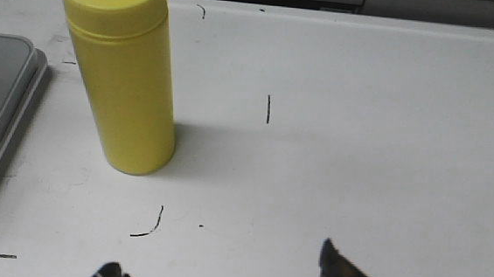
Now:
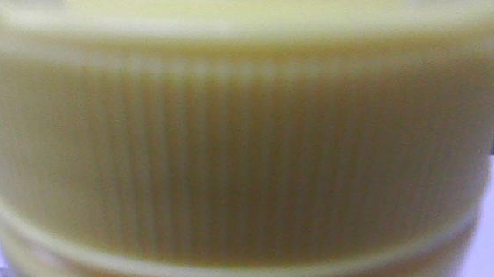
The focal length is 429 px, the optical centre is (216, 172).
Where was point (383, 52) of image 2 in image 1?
out of view
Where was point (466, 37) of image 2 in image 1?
out of view
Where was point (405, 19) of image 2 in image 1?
out of view
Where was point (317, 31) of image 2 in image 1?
out of view
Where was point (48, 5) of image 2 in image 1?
out of view
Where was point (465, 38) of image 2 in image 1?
out of view
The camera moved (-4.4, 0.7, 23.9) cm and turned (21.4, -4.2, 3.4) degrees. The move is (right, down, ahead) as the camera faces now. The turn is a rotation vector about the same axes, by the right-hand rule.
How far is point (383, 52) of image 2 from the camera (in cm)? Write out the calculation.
In image 1: out of view, so can't triangulate
Estimated depth ≈ 9.5 cm
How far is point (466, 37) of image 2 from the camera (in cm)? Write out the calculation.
In image 1: out of view, so can't triangulate
Estimated depth ≈ 11.9 cm
